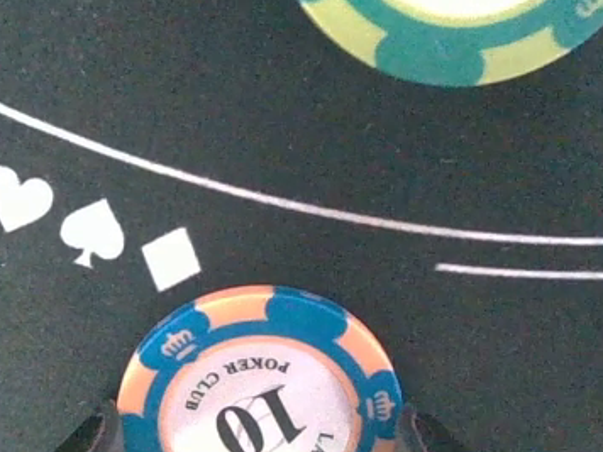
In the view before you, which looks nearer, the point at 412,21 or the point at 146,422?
the point at 412,21

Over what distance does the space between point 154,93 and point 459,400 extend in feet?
0.198

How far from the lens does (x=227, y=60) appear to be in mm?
80

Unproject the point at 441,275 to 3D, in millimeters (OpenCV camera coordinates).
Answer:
(19, 7, 91)

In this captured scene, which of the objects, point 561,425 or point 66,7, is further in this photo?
point 561,425

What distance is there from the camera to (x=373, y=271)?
0.296ft

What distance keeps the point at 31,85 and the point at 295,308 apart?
0.044m

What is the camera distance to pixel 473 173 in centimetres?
8.7

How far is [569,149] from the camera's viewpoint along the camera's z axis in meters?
0.088

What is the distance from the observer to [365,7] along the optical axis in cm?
6.6

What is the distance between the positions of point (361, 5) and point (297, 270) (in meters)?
0.036

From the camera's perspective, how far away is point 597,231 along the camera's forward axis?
91 millimetres

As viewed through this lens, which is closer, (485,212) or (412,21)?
(412,21)

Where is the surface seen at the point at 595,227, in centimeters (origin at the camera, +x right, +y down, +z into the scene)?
(3.9, 0.0, 9.1)

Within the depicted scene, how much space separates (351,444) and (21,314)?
0.049 metres

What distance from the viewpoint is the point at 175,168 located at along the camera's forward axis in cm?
8.3

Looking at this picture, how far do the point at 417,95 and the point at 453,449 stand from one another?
0.139 feet

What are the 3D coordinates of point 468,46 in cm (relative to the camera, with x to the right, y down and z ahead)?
(1.7, -1.8, 6.8)

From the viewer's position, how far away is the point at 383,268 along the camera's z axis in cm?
9.0

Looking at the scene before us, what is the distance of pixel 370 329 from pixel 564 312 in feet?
0.088

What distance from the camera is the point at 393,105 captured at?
3.29 inches
